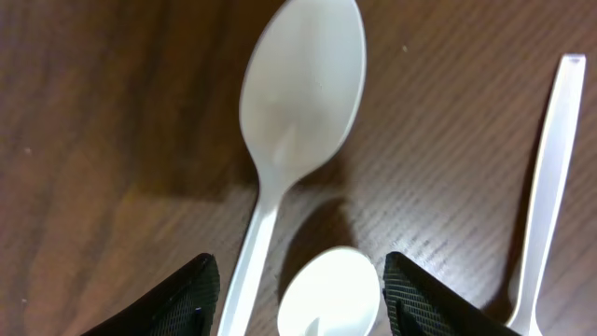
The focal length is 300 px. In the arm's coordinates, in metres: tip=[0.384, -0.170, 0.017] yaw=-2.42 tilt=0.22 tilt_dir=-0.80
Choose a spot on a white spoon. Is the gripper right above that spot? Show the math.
White spoon: at (330, 300)
Where the gripper would land: (296, 238)
Gap right in the image ~ 0.014 m
Gap up in the image ~ -0.025 m
Image right, in the arm's axes = (cos(yaw), sin(yaw)) = (cos(-2.42), sin(-2.42)) = (-0.751, -0.661)
Image up, in the arm's axes = (-sin(yaw), cos(yaw)) = (0.661, -0.751)
Move = gap right * image right + gap up * image up = 0.014 * (-0.751, -0.661) + (-0.025) * (0.661, -0.751) = (-0.027, 0.010) m
New position = tip + move = (0.384, -0.170) + (-0.027, 0.010) = (0.357, -0.160) m
Distance to move = sqrt((-0.027)**2 + 0.010**2) = 0.029 m
Lined up (within 0.02 m)? 0.029 >= 0.02, so no
